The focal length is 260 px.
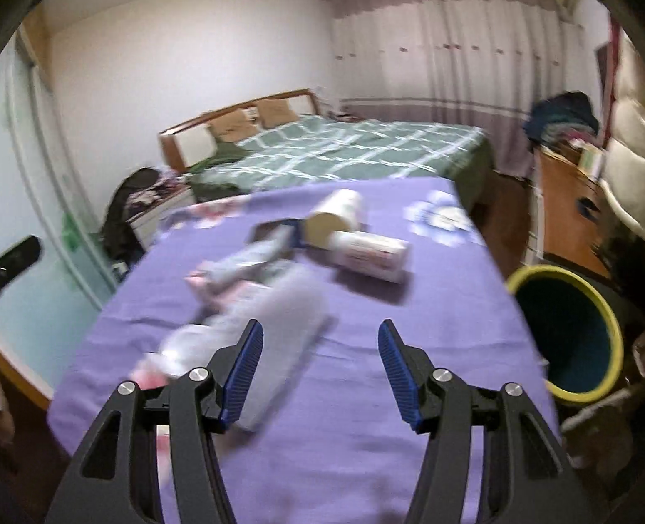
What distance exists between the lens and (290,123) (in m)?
2.35

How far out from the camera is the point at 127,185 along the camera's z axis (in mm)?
1562

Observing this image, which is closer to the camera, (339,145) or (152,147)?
(339,145)

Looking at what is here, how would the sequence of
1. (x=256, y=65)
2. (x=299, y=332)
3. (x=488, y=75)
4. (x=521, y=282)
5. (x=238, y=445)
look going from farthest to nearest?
1. (x=256, y=65)
2. (x=488, y=75)
3. (x=521, y=282)
4. (x=299, y=332)
5. (x=238, y=445)

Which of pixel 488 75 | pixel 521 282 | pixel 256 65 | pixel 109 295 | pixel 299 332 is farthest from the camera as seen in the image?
pixel 256 65

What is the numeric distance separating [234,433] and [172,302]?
0.732 ft

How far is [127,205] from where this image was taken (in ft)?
5.11

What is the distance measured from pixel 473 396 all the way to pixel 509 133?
303.5 centimetres

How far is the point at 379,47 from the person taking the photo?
233.5 cm

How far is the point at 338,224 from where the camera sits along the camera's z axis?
320 millimetres

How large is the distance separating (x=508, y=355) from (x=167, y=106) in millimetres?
2755

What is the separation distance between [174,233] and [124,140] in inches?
82.03

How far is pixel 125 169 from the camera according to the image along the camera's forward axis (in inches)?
67.31

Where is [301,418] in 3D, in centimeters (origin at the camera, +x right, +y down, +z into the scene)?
(-1.6, 12.6, 17.8)

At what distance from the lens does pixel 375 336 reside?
0.23 metres

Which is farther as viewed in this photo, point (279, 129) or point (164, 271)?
point (279, 129)

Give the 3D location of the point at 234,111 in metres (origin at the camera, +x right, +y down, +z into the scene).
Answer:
(-0.888, -1.530, 2.161)

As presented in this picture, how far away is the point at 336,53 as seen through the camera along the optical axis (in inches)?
107.70

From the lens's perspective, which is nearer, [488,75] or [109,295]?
[109,295]

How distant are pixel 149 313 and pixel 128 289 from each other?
12.0 centimetres

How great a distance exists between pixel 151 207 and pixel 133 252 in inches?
16.00

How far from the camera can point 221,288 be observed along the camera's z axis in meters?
0.24

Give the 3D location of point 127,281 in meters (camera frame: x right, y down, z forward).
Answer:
(-0.381, 0.038, 0.393)
